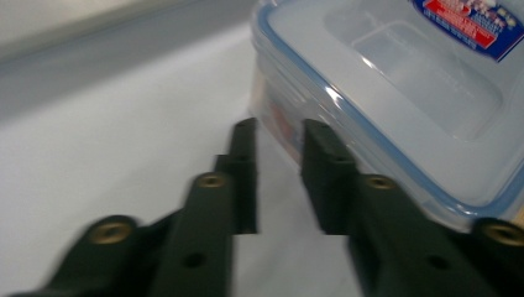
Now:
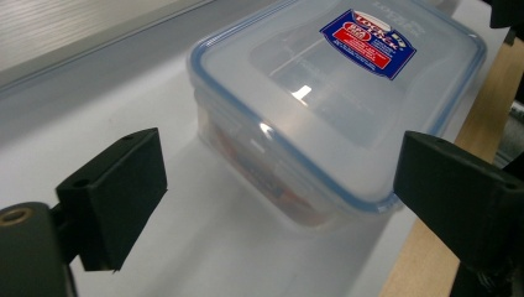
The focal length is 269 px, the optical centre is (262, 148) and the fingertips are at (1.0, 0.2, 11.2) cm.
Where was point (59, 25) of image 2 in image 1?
out of view
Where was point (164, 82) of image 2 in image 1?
[217, 53]
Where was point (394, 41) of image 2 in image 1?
[501, 18]
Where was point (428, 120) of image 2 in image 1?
out of view
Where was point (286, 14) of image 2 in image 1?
out of view
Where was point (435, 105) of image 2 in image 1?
out of view
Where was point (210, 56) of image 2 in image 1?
[279, 15]
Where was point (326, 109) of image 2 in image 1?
[415, 88]
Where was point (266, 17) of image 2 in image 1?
out of view
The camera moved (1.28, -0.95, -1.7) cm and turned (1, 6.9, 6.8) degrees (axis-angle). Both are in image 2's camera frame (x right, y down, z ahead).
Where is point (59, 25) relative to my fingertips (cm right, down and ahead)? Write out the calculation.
Same point in image 1: out of view, so can't triangulate
Depth by eye ≈ 19.6 cm
Right of the camera ≈ -14.9 cm
Down from the camera ≈ -9.1 cm
From the fingertips = (right, down, depth) - fingertips = (-14.9, -9.1, 19.6) - (1.0, 0.2, 11.2) = (-15.9, -9.3, 8.4) cm
Would the fingertips close on that exact spot? no
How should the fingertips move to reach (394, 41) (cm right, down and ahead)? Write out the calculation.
Same point in image 1: (501, 18)
Lens distortion: small
Without the rotation = (501, 18) rotated by (-1, -6.9, -6.8) degrees = (432, 12)
Parallax in x = 432 - 394 = 38 px
Pixels from centre = 432 - 262 = 170 px
Depth = (focal length * move right - pixels from centre * move ahead) / parallax = (269 * 1.28 - 170 * (-1.7)) / 38 = (344.32 - (-289)) / 38 = 633.32 / 38 = 16.7 cm
Right of the camera = (x - centre x) * depth / focal length = (394 - 262) * 16.7 / 269 = 8.2 cm
Down from the camera = (y - centre y) * depth / focal length = (41 - 148) * 16.7 / 269 = -6.6 cm
From the fingertips = (right, down, depth) - fingertips = (8.2, -6.6, 16.7) - (1.0, 0.2, 11.2) = (7.2, -6.8, 5.5) cm
Would the fingertips close on that exact spot? no
